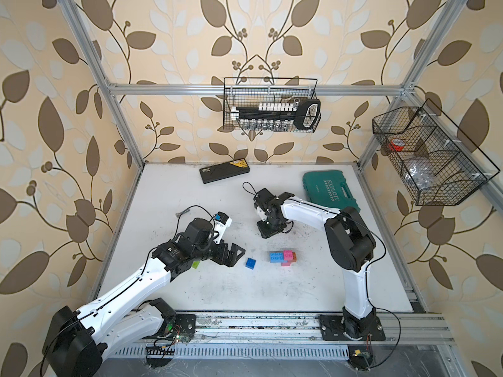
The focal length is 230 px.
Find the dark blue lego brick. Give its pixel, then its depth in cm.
(250, 263), 88.0 cm
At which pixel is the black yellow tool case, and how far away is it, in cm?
(217, 172), 117.0 cm
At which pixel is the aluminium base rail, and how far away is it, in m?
(206, 327), 0.768 m
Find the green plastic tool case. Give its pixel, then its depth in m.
(330, 188), 1.058 m
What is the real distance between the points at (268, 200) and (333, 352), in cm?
51.0
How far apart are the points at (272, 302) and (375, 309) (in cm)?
31.7
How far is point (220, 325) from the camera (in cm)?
76.8
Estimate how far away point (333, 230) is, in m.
0.53
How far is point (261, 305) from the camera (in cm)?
80.6
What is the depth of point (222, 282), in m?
0.85
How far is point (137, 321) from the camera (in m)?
0.57
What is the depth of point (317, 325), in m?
0.77
